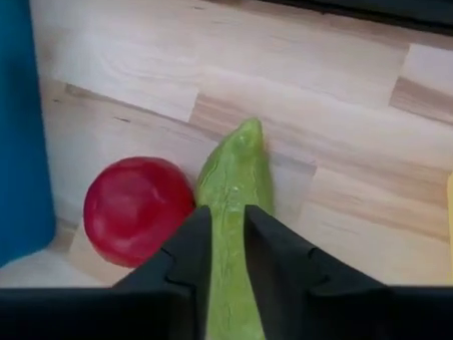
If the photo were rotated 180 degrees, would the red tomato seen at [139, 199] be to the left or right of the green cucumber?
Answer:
right
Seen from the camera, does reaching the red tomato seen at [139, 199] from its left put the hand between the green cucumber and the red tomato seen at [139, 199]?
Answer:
no
